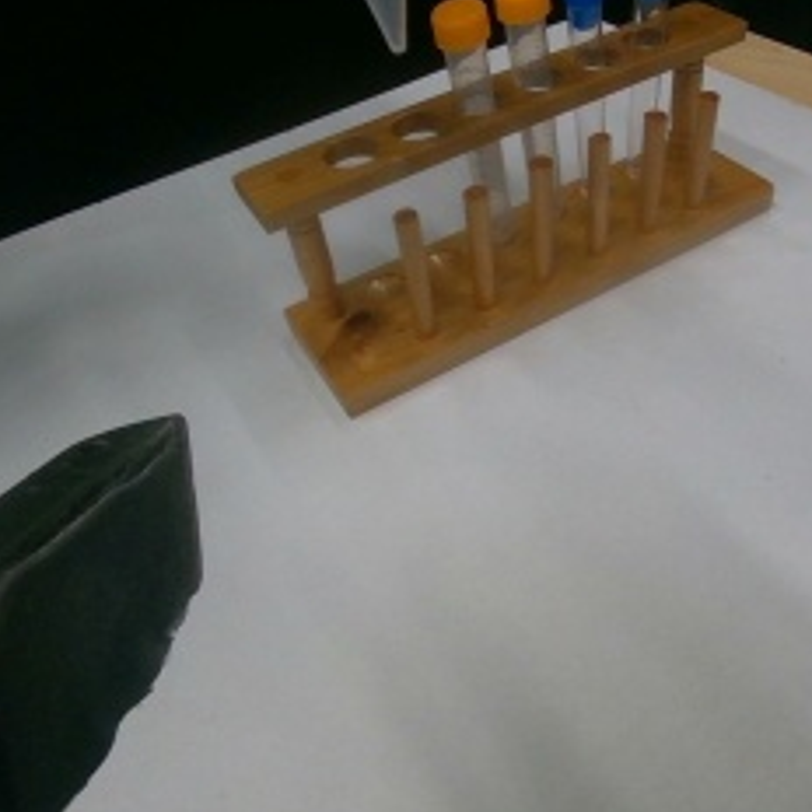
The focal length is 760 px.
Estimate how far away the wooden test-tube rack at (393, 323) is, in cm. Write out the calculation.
Physical span: about 19.4 cm
Edge pixels: (306, 289), (713, 128)
Apparent span = sqrt((713 - 306)^2 + (289 - 128)^2) = 438 px
Distance = focal length * physical span / apparent span = 760 * 19.4 / 438 = 33.7 cm
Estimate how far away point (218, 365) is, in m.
0.347
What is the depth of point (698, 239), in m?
0.369
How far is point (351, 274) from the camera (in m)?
0.384
